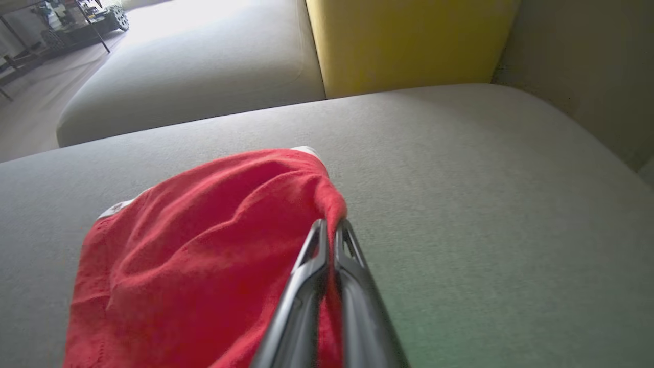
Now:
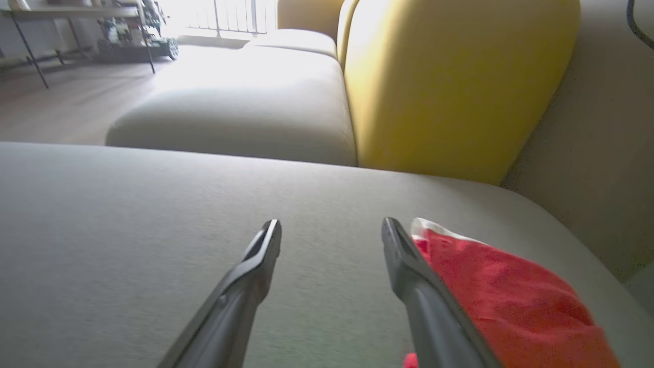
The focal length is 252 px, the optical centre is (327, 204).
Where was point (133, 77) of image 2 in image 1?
[90, 62]
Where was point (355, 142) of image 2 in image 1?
[319, 70]
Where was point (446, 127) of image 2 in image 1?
[410, 23]
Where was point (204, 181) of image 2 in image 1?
[136, 163]
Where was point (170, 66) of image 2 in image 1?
[124, 39]
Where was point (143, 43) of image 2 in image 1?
[86, 20]
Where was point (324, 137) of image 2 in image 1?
[278, 74]
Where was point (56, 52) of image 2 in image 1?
[6, 59]
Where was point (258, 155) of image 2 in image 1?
[211, 114]
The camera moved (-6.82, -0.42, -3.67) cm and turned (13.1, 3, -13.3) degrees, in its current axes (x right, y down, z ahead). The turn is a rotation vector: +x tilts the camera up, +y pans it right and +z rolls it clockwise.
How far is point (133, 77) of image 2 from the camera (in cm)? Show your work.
In image 1: (90, 62)
Lens distortion: too large to triangulate
Estimated depth: about 196.3 cm
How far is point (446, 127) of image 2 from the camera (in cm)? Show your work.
In image 1: (410, 23)
Lens distortion: small
With the camera's turn undone = (410, 23) rotated by (-13.1, -3, 13.3) degrees = (415, 119)
Shift in x = 415 - 446 = -31 px
Pixels from centre = 415 - 327 = 88 px
Depth = (focal length * move right - pixels from centre * move ahead) / shift = (252 * (-6.82) - 88 * (-3.67)) / (-31) = (-1718.64 - (-322.96)) / (-31) = -1395.68 / (-31) = 45.0 cm
